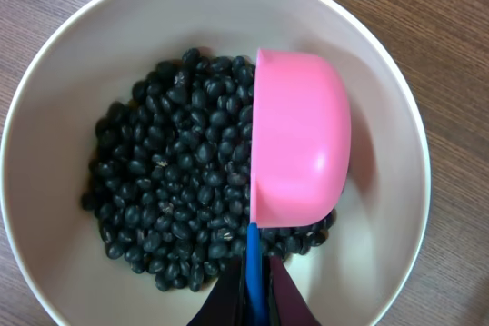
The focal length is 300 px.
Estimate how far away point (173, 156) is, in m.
0.17
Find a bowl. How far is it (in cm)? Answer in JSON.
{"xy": [121, 34], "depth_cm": 13.0}
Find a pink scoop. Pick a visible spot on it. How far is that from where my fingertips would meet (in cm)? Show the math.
Where the fingertips would meet: pixel (256, 270), depth ≈ 9.5 cm
Pink scoop: pixel (301, 132), depth ≈ 10.6 cm
Forward = object depth - fingertip depth = 10.6 - 9.5 = 1.1 cm
Right of the fingertips ≈ 1.6 cm
Down from the fingertips ≈ -4.6 cm
Total distance = sqrt(forward^2 + right^2 + down^2) = sqrt(1.1^2 + 1.6^2 + (-4.6)^2) = 5.0 cm
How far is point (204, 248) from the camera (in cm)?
16.5
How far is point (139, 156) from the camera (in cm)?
15.8
